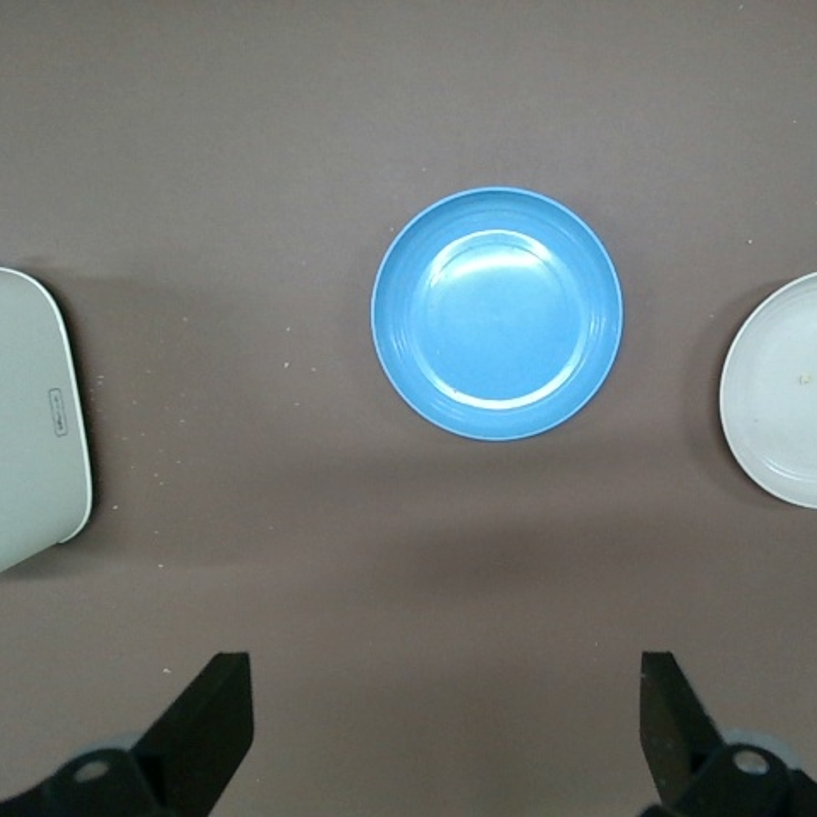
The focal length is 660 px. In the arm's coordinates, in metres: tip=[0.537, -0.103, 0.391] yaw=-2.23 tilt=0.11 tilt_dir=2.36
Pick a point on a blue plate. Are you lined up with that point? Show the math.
Blue plate: at (497, 293)
Going straight down, the gripper lands at: (484, 399)
Gap right in the image ≈ 0.012 m
Gap up in the image ≈ 0.087 m
Image right, in the arm's axes = (cos(yaw), sin(yaw)) = (cos(-2.23), sin(-2.23)) = (-0.612, -0.790)
Image up, in the arm's axes = (-sin(yaw), cos(yaw)) = (0.790, -0.612)
Move = gap right × image right + gap up × image up = 0.012 × (-0.612, -0.790) + 0.087 × (0.790, -0.612) = (0.061, -0.063) m
Goal = tip + move = (0.537, -0.103) + (0.061, -0.063) = (0.598, -0.166) m
Distance to move = √(0.061² + (-0.063)²) = 0.088 m
Lined up (within 0.02 m)? 0.088 ≥ 0.02, so no
